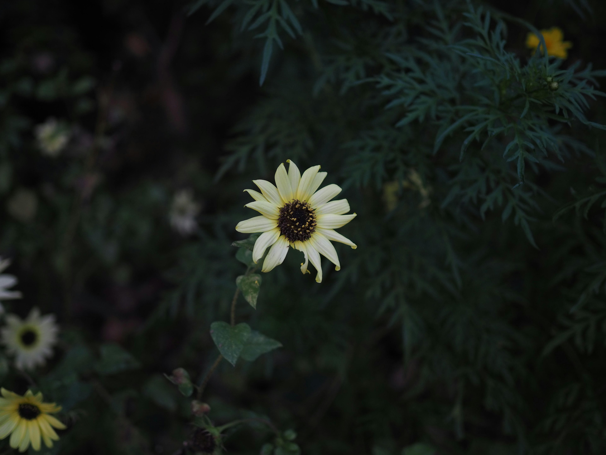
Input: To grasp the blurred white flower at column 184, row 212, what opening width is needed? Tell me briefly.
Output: Just about 3.1 cm.
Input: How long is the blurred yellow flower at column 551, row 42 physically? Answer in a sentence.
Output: I'd put the blurred yellow flower at column 551, row 42 at 3.5 cm.
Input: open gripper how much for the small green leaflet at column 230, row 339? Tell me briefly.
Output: Best guess: 2.0 cm.
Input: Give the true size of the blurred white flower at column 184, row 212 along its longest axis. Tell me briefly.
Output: Somewhere around 4.9 cm.
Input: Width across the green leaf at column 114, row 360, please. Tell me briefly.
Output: Somewhere near 2.1 cm.
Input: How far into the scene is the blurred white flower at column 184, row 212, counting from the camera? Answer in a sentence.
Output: It's 59.5 cm away.
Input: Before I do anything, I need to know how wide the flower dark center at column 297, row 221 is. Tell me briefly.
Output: Something like 2.2 cm.
